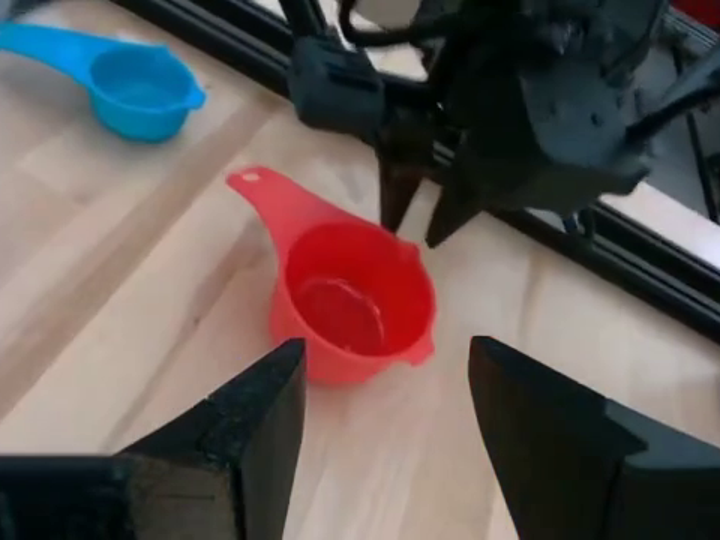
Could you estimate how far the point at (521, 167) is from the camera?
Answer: About 18.6 cm
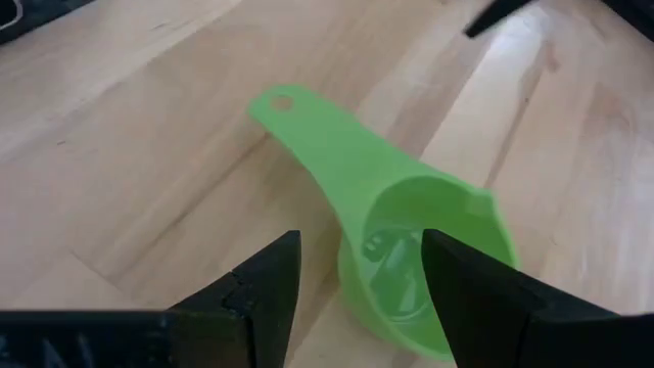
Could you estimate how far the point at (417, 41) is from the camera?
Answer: About 23.6 cm
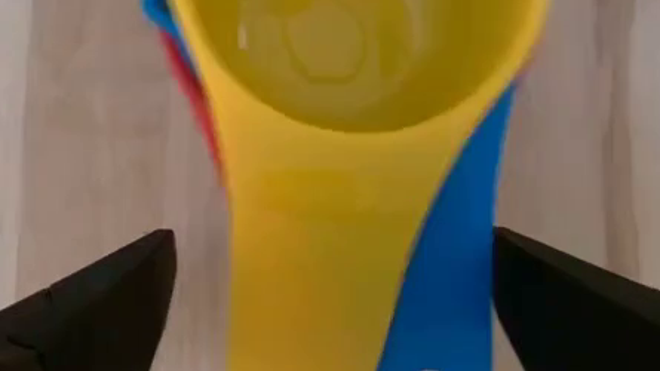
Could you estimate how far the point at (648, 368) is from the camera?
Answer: About 6.9 cm
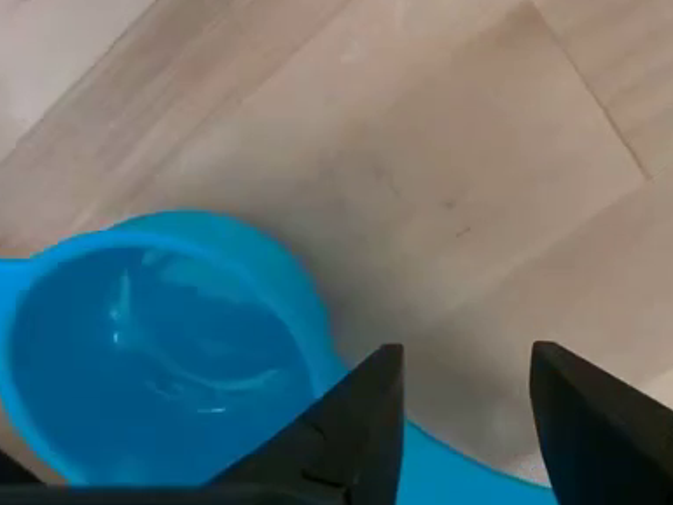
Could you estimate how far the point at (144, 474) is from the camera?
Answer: About 13.4 cm
